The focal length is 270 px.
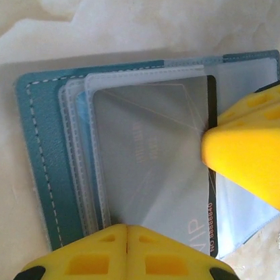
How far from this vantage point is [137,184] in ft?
0.32

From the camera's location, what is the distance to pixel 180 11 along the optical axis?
12.5 cm

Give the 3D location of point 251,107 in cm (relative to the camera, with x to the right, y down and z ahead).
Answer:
(4.8, -1.4, 11.8)

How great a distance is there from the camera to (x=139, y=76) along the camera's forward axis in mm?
92

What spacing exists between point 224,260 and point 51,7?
14.5 cm

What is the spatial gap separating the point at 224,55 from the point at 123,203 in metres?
0.10

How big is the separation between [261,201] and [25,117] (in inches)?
5.57

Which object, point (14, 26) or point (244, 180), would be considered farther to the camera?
point (244, 180)

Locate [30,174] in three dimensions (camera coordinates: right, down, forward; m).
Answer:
(-0.035, 0.011, 0.082)

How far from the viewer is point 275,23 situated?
0.18m

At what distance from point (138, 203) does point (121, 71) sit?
1.85 inches

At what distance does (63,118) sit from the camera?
8.1cm

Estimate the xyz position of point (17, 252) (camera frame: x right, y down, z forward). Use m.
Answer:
(-0.038, 0.035, 0.080)

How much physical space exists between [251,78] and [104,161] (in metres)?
0.10

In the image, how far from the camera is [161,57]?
11.7 cm

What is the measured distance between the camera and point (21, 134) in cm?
8.1

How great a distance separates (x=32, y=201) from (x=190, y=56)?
95 mm

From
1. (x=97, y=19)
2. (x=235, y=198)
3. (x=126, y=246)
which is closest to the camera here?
(x=126, y=246)

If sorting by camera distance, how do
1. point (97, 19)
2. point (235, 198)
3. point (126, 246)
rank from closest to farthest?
point (126, 246)
point (97, 19)
point (235, 198)

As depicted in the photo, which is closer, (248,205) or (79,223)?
(79,223)

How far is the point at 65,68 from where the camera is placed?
0.294 ft

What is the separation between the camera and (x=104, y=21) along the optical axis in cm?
9.9

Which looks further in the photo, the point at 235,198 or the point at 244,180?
the point at 235,198
